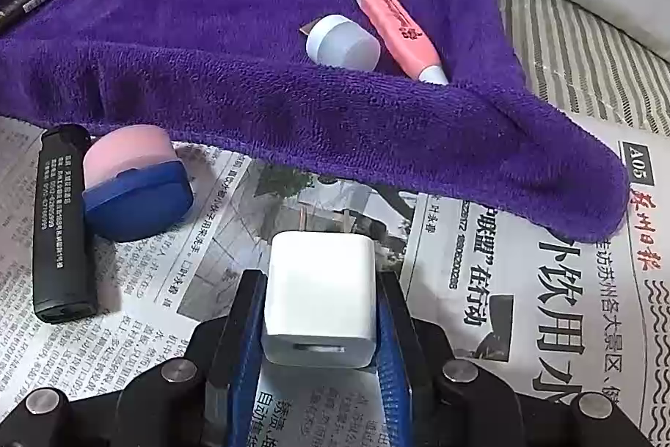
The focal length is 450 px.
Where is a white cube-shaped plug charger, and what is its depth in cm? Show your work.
Pixel: (321, 308)
Endpoints: (266, 298), (376, 302)
Size in pixels = sqrt((376 - 266)^2 + (302 - 298)^2) = 110 px
Actual size ≈ 2.6 cm
Depth = focal length * actual size / size in pixels = 450 * 2.6 / 110 = 10.6 cm
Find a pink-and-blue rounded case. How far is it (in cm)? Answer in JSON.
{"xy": [133, 180], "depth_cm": 13.0}
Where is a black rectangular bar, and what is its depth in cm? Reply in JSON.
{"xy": [57, 222], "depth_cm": 12.8}
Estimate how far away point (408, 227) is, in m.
0.14
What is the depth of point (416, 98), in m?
0.13
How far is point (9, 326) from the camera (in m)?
0.11
